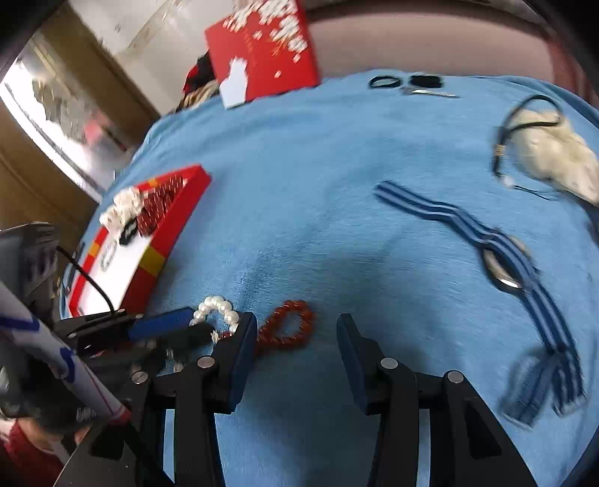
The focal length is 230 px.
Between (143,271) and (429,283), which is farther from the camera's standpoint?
(143,271)

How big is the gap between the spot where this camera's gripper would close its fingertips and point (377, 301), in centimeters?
4.9

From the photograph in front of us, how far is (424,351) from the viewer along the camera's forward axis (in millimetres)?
103

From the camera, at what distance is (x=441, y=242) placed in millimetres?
130

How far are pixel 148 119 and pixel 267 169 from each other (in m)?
1.225

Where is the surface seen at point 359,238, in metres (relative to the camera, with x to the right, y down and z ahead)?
(0.043, -0.014, 0.154)

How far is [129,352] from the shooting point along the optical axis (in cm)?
9.9

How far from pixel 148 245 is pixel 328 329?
0.662ft

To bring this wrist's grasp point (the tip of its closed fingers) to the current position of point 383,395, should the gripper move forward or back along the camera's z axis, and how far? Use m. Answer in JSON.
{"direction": "back", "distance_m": 0.062}

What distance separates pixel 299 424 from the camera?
0.107 meters

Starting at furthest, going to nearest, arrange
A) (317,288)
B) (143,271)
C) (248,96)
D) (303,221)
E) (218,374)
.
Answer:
(248,96)
(143,271)
(303,221)
(317,288)
(218,374)

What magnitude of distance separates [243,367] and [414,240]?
0.415 feet

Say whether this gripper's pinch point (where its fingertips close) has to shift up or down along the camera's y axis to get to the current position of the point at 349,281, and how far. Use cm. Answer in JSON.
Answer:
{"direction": "up", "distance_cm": 2.2}

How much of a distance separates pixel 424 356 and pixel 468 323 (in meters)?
0.033

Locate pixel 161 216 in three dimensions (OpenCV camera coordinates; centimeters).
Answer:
(-16.3, -5.2, 24.1)

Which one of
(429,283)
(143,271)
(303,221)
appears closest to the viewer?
(429,283)

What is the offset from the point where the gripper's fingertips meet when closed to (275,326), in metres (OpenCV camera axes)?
(-0.015, 0.007, 0.016)

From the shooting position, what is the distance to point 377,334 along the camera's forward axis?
0.119m

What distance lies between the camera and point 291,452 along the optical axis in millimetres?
98

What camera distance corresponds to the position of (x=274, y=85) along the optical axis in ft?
1.209

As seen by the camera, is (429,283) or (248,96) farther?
(248,96)

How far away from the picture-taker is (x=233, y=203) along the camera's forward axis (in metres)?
0.229

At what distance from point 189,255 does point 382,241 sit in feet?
0.590

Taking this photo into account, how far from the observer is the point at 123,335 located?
13.2 cm

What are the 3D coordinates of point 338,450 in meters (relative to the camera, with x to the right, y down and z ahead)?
(0.023, 0.104, 0.091)

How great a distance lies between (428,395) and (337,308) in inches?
3.12

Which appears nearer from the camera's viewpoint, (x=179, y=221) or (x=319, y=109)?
(x=179, y=221)
